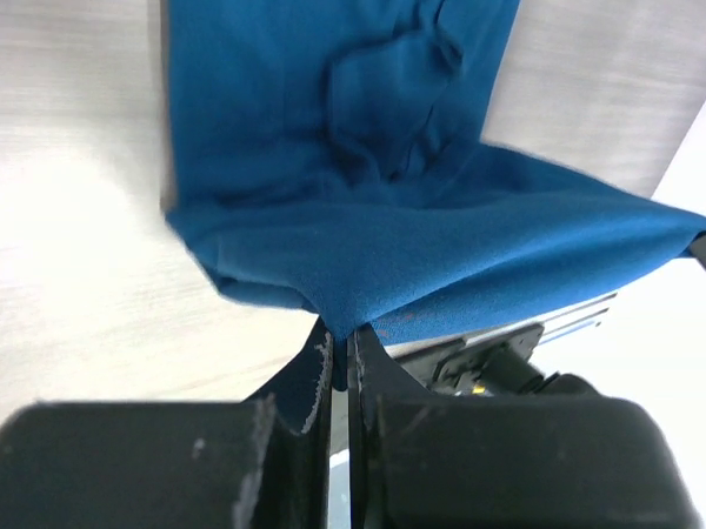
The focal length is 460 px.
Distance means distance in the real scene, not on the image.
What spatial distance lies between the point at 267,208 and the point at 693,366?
0.71m

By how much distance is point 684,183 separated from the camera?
629mm

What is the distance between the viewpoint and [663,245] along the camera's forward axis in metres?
0.23

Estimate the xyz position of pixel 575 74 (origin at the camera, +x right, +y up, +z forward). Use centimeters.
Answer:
(19.5, 16.6, 39.8)

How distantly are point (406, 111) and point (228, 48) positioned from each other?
0.389 ft

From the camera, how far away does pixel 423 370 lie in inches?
20.15

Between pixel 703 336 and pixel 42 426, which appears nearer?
pixel 42 426

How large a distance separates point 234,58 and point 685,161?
645mm

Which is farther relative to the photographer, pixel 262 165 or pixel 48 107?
pixel 262 165

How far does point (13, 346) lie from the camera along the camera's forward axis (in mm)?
250

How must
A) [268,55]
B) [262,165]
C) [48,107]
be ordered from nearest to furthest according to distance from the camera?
[48,107] < [268,55] < [262,165]

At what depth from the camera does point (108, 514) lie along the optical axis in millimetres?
29

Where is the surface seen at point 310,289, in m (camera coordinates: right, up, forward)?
(-0.014, -0.008, 0.148)

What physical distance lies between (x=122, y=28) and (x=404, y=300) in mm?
173

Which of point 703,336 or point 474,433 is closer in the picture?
point 474,433

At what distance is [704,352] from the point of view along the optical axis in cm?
65.8

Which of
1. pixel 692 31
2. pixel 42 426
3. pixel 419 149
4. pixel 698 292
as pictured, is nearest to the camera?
pixel 42 426

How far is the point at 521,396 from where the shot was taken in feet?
0.11

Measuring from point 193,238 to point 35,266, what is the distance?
0.08 meters

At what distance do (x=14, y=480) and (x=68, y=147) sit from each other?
0.23m

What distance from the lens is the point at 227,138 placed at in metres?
0.25

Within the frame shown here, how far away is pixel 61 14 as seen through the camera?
7.38 inches

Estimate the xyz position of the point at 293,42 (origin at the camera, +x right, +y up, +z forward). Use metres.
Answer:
(-0.032, 0.118, 0.243)
